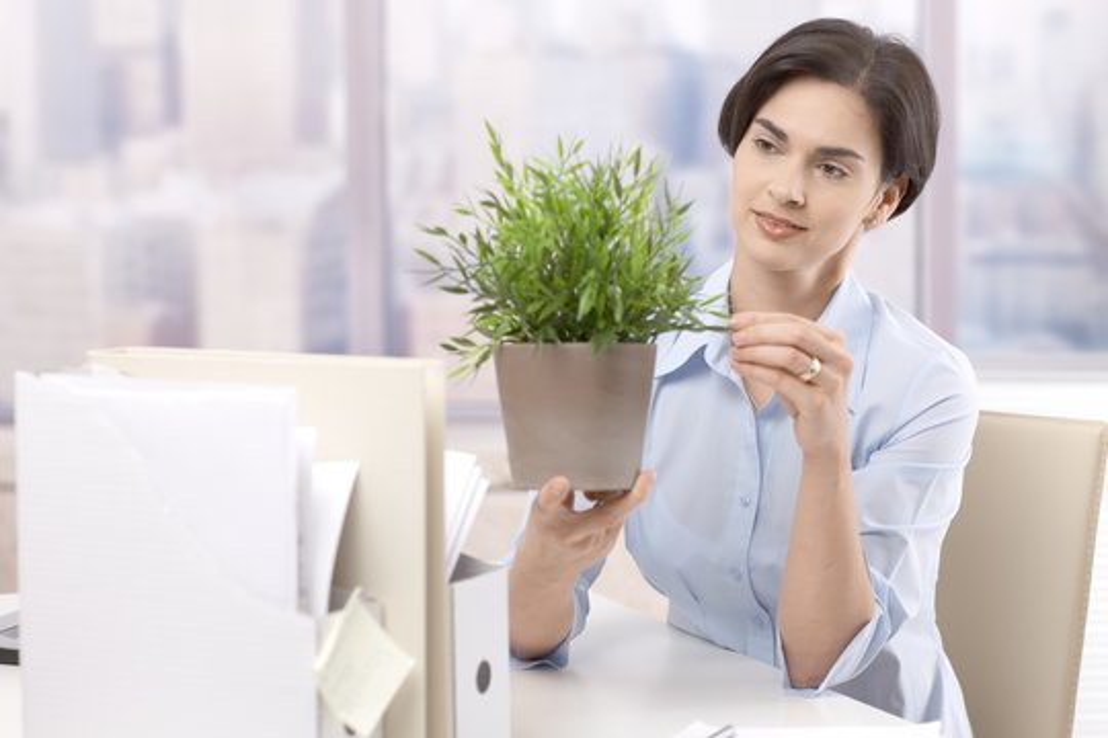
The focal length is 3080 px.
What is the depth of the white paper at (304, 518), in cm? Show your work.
Edge pixels: (306, 426), (306, 611)
True size: about 13.8 cm
Apparent size = 611 - 426 = 185 px
Distance = focal length * true size / apparent size = 3080 * 13.8 / 185 = 229.8 cm
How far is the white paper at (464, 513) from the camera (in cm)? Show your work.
Edge pixels: (448, 450), (448, 577)
True size: about 10.0 cm
Apparent size = 577 - 450 = 127 px
Distance = focal length * true size / apparent size = 3080 * 10.0 / 127 = 242.5 cm
